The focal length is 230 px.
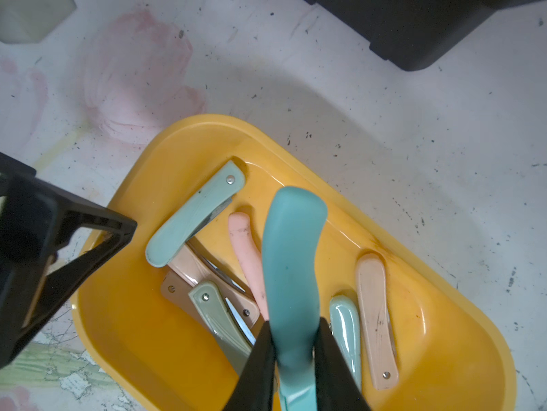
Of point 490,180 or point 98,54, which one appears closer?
point 490,180

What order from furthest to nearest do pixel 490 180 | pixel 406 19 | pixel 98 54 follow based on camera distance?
pixel 98 54, pixel 490 180, pixel 406 19

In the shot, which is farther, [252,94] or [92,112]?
[92,112]

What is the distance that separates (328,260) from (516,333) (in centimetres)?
15.8

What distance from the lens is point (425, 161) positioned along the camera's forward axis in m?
0.17

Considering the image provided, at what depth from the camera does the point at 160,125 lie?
0.20 m

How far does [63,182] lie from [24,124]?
0.06 meters

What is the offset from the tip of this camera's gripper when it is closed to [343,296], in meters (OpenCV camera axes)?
(0.048, 0.018, 0.086)

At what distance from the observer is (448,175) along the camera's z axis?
6.69 inches

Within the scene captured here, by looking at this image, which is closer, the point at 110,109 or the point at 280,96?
the point at 280,96

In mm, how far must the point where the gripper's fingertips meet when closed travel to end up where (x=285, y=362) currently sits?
14

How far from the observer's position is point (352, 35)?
175 mm

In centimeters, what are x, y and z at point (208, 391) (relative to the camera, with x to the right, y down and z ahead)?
(-4.5, 12.3, 16.9)

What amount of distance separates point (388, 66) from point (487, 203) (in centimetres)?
12.6

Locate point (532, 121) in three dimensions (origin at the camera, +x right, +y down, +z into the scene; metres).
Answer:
(0.196, -0.059, 0.158)

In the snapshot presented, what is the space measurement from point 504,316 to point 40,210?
0.946 ft

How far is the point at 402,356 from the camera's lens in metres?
0.18

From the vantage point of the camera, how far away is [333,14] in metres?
0.17

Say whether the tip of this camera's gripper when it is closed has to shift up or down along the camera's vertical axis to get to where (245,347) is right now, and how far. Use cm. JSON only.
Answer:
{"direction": "down", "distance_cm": 5.2}

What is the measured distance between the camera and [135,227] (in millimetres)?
156

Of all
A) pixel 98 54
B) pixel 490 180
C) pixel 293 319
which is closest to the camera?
pixel 293 319

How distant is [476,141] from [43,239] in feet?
0.84

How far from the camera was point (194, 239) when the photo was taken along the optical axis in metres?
0.20

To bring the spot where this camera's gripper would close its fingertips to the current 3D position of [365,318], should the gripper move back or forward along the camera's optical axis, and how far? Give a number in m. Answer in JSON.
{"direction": "forward", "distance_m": 0.078}

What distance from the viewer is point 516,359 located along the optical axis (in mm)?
170

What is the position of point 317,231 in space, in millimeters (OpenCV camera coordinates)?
(16, 8, 80)

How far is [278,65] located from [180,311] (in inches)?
8.04
